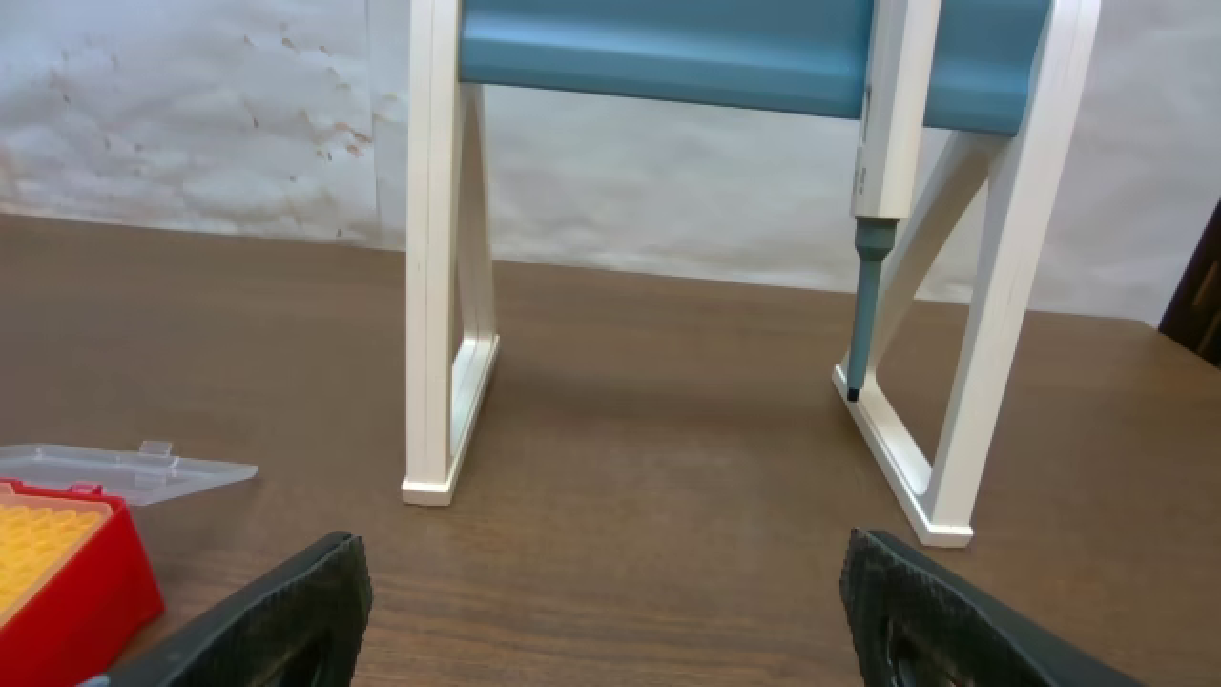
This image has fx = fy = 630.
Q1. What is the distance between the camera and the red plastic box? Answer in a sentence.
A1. I'd estimate 22.1 centimeters.

